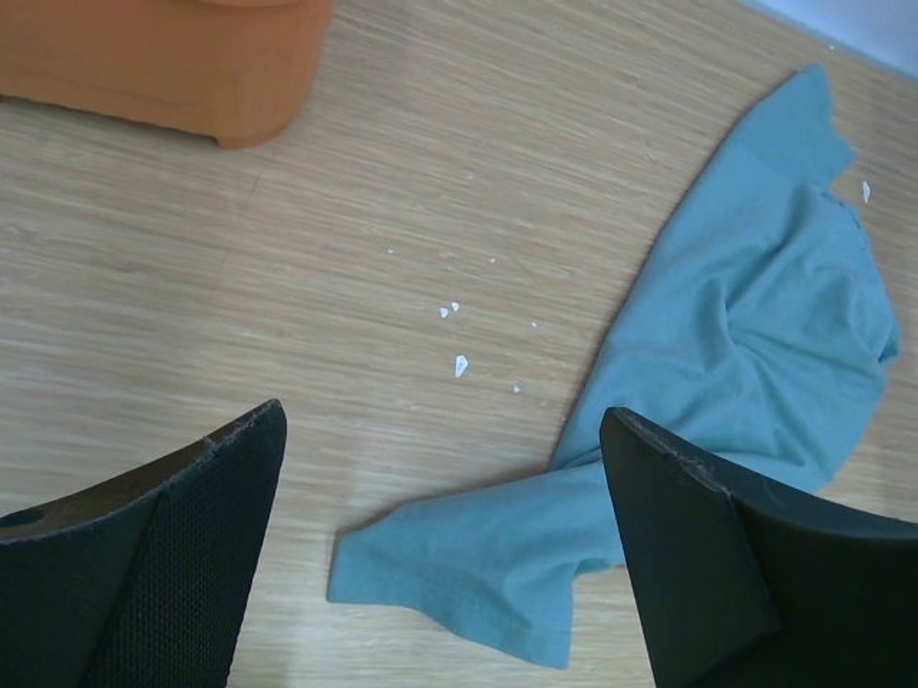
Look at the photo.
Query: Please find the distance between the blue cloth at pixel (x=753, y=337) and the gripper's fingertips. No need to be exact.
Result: 17 inches.
